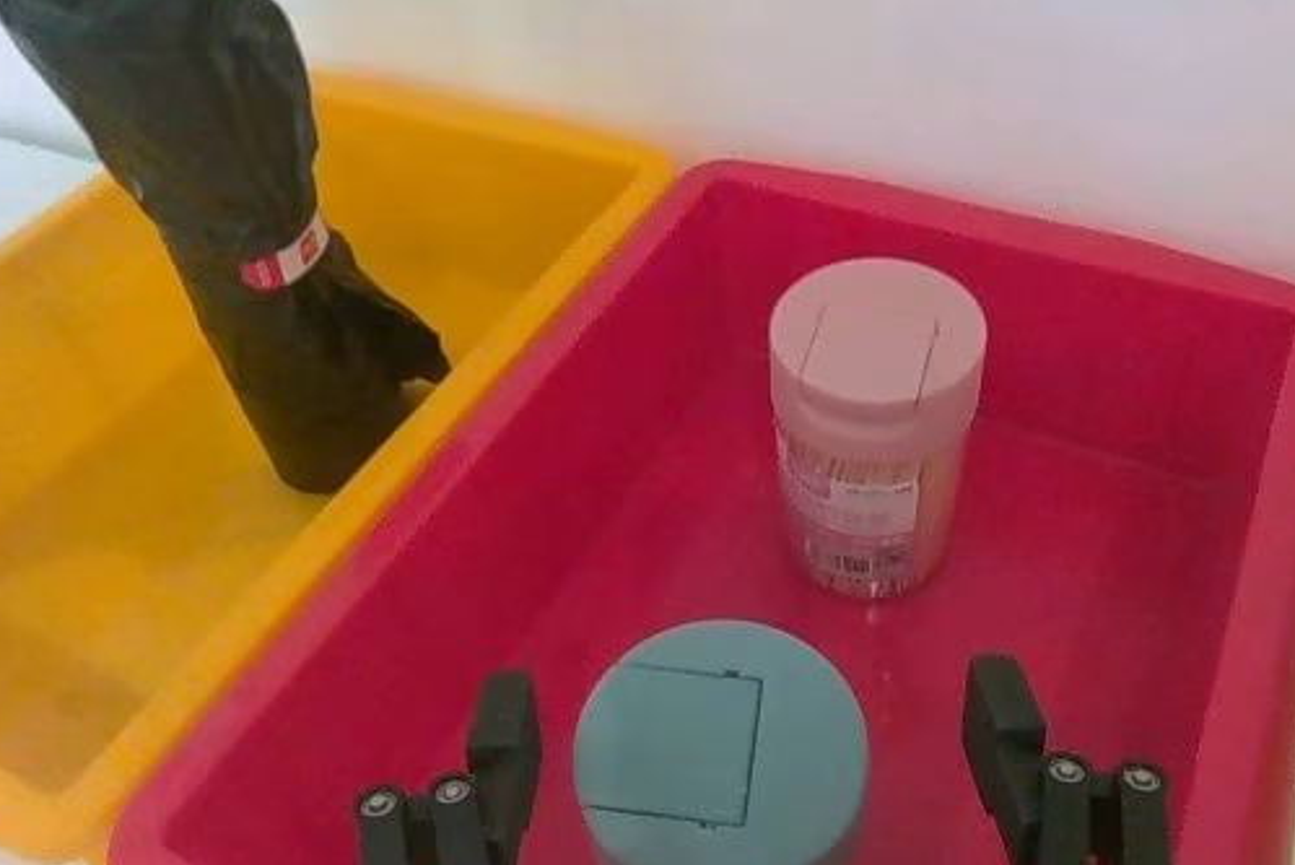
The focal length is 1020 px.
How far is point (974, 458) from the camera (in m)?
0.308
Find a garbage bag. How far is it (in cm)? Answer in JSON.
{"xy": [172, 58], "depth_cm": 21.1}
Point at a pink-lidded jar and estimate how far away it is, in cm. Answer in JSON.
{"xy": [875, 336], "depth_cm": 23.3}
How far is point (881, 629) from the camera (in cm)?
27.5
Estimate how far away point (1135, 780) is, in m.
0.147
